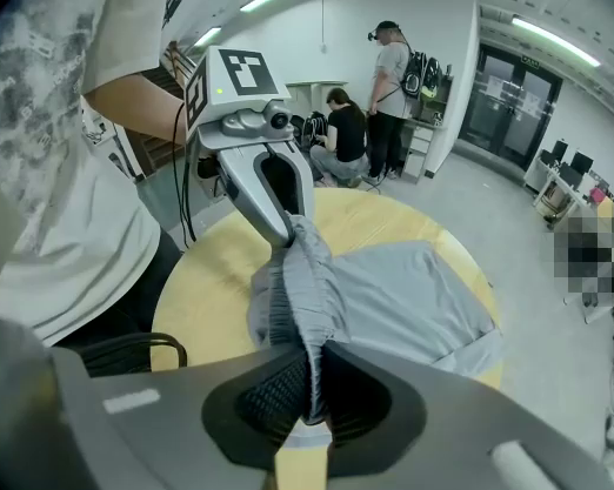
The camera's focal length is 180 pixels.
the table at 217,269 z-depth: 29.9 cm
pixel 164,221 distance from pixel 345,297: 226.8 cm
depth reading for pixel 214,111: 12.7 cm
